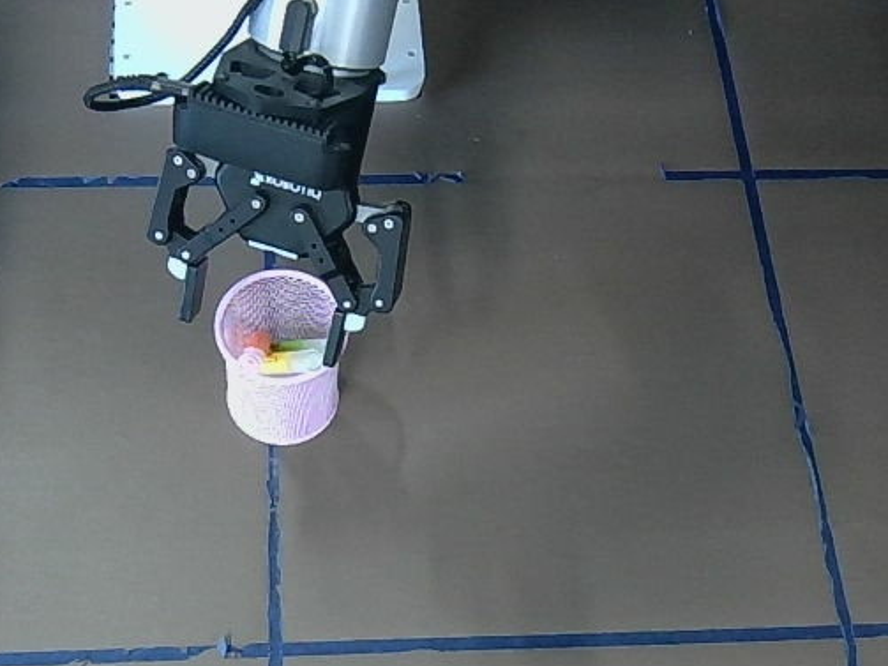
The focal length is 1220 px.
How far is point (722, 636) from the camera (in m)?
0.85
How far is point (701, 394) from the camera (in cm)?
93.1
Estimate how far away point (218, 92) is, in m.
0.58
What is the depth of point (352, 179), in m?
0.67
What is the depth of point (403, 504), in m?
0.89
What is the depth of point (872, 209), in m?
1.01
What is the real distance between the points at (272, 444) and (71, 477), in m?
0.15
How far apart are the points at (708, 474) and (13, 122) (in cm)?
62.9
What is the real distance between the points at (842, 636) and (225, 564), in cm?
43.5
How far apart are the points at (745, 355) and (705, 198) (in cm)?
14.9
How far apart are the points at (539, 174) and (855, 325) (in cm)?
28.1
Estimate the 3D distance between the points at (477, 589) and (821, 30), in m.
0.63
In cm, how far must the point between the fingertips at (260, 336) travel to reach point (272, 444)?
16.0
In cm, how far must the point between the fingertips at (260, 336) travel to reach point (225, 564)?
18.6
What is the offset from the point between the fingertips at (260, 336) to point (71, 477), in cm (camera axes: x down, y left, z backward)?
8.4, 14.7, -13.4
